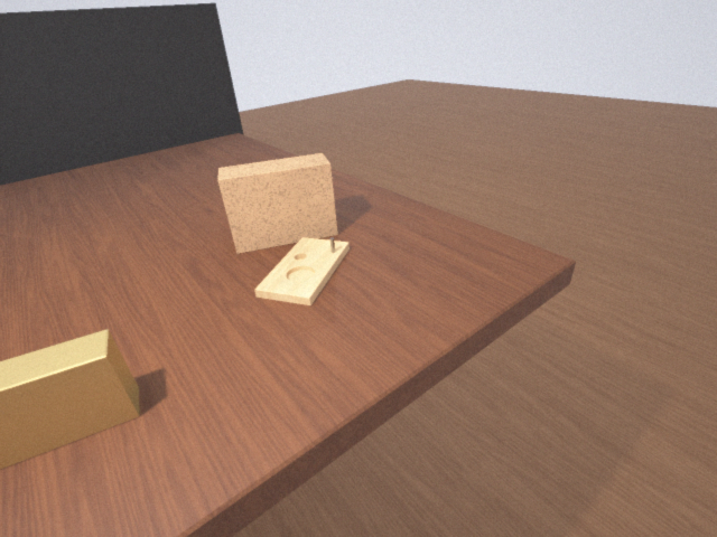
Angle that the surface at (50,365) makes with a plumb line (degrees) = 90
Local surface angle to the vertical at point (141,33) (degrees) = 0
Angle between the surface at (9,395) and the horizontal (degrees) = 90
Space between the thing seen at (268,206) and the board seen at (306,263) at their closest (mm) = 5
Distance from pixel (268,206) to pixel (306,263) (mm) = 78
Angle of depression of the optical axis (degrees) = 32
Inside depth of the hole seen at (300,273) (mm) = 4
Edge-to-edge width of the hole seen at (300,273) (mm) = 27
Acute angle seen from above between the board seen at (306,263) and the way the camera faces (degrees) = 21
